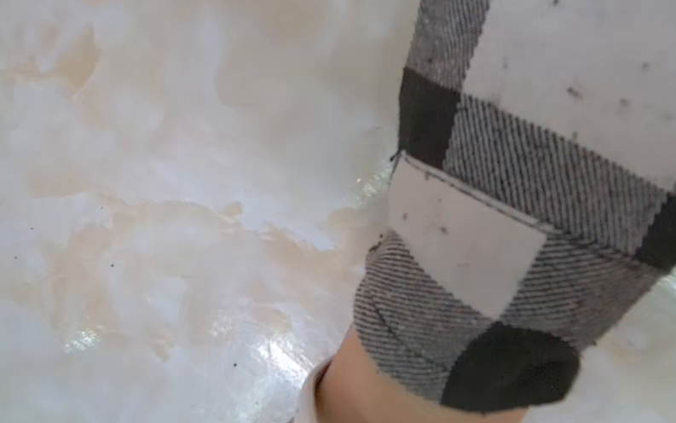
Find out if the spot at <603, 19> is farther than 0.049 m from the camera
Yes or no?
Yes.
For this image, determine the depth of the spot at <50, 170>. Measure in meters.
About 0.215 m.
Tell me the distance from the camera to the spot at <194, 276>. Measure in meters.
About 0.194 m.
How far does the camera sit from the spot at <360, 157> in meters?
About 0.171 m.
